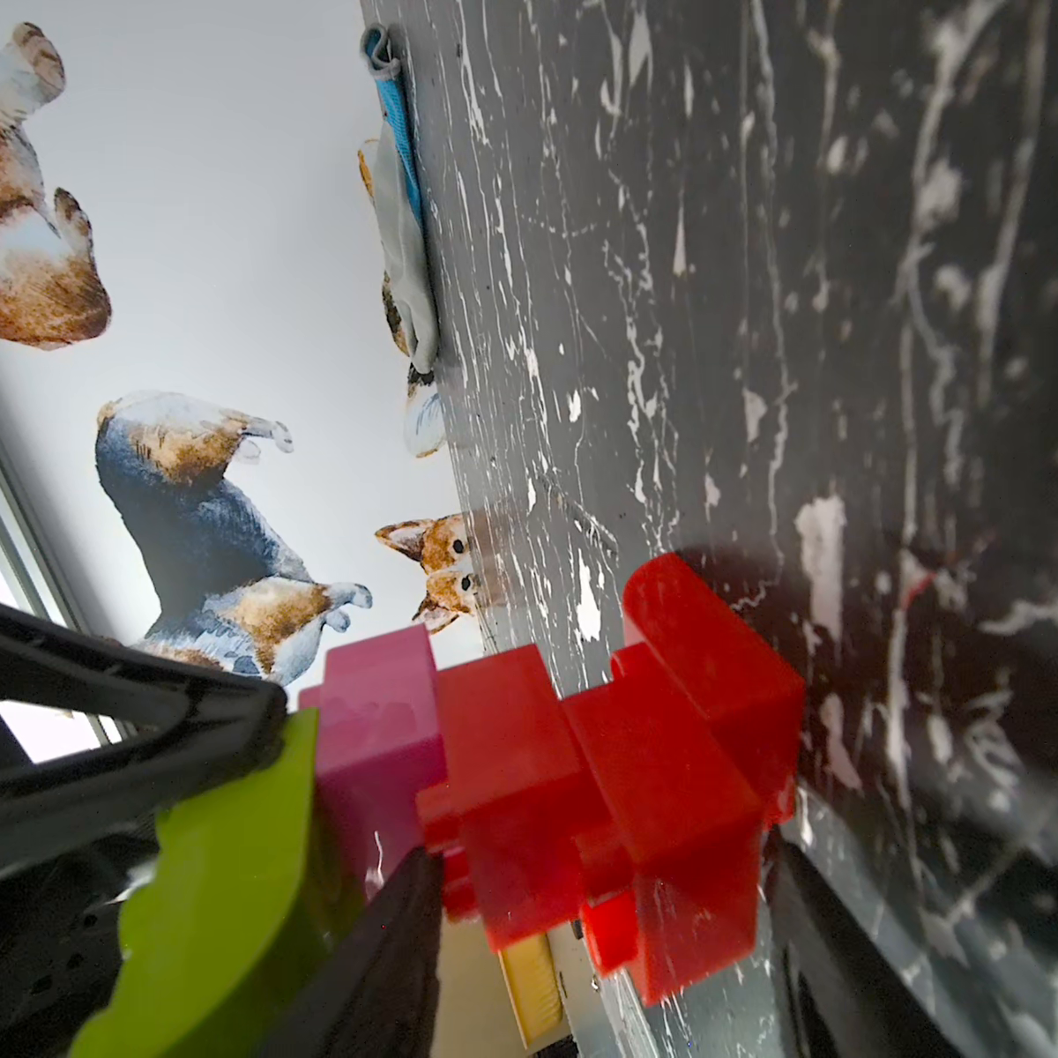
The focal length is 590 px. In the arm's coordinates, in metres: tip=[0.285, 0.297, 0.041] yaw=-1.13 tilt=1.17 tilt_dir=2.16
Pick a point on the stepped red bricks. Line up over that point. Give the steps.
Stepped red bricks: pixel (641, 789)
Spot straight below the gripper: (616, 875)
Offset right in the image ≈ 0.000 m
Offset up in the image ≈ 0.019 m
Image right, in the arm's axes = (cos(yaw), sin(yaw)) = (cos(-1.13), sin(-1.13)) = (0.427, -0.904)
Image up, in the arm's axes = (-sin(yaw), cos(yaw)) = (0.904, 0.427)
Move = offset right × image right + offset up × image up = 0.000 × (0.427, -0.904) + 0.019 × (0.904, 0.427) = (0.017, 0.008) m
Goal = tip + move = (0.285, 0.297) + (0.017, 0.008) = (0.302, 0.305) m
Distance to move = √(0.017² + 0.008²) = 0.019 m
Lined up to begin with (within 0.02 m)? 0.019 < 0.02, so yes
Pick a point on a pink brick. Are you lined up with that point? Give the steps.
Pink brick: pixel (378, 734)
Spot straight below the gripper: (616, 875)
Offset right in the image ≈ -0.027 m
Offset up in the image ≈ 0.015 m
Image right, in the arm's axes = (cos(yaw), sin(yaw)) = (cos(-1.13), sin(-1.13)) = (0.427, -0.904)
Image up, in the arm's axes = (-sin(yaw), cos(yaw)) = (0.904, 0.427)
Move = offset right × image right + offset up × image up = -0.027 × (0.427, -0.904) + 0.015 × (0.904, 0.427) = (0.002, 0.031) m
Goal = tip + move = (0.285, 0.297) + (0.002, 0.031) = (0.287, 0.328) m
Distance to move = √(0.002² + 0.031²) = 0.031 m
Lined up (within 0.02 m)? 0.031 ≥ 0.02, so no
